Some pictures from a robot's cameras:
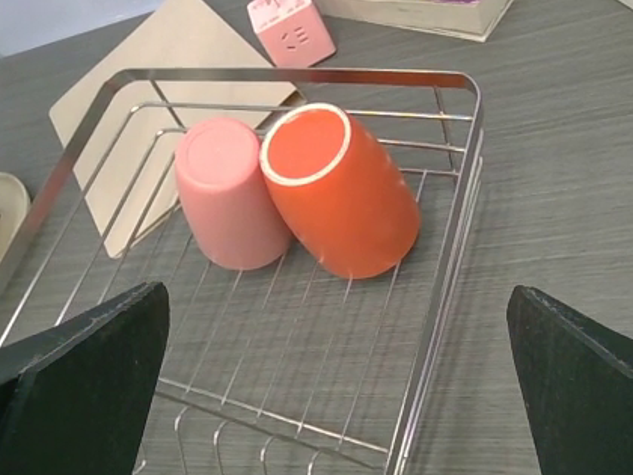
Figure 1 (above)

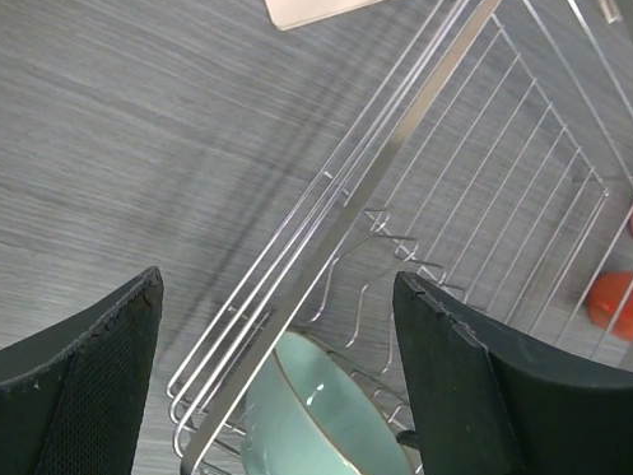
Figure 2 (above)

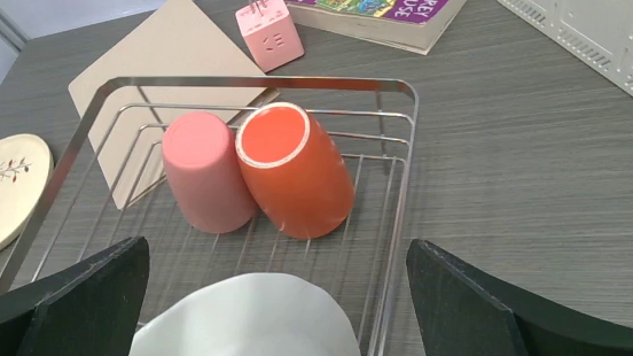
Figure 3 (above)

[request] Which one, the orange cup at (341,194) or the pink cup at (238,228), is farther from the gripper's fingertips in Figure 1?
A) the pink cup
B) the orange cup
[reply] A) the pink cup
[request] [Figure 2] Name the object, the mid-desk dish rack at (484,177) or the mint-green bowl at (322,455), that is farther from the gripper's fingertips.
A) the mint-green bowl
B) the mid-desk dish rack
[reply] B) the mid-desk dish rack
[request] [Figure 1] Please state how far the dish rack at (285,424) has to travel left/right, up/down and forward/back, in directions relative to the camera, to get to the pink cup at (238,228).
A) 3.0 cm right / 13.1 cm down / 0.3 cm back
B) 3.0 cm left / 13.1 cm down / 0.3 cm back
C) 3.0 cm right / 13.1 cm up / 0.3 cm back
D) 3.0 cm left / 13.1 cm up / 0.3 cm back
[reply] D) 3.0 cm left / 13.1 cm up / 0.3 cm back
